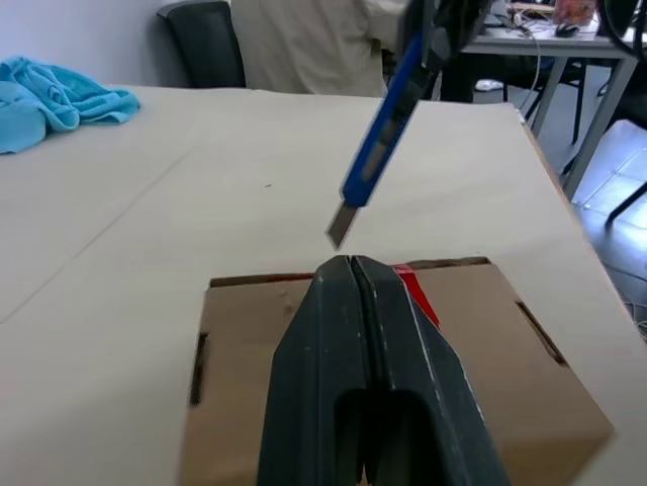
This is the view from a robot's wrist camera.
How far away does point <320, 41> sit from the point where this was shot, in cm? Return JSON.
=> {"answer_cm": 88}
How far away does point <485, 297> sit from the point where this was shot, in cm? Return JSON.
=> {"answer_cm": 18}
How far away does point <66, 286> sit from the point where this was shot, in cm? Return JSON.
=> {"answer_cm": 29}
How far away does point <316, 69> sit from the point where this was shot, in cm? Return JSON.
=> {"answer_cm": 91}
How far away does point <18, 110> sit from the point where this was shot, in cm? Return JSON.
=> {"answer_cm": 51}
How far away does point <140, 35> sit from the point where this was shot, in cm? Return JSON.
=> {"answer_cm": 87}
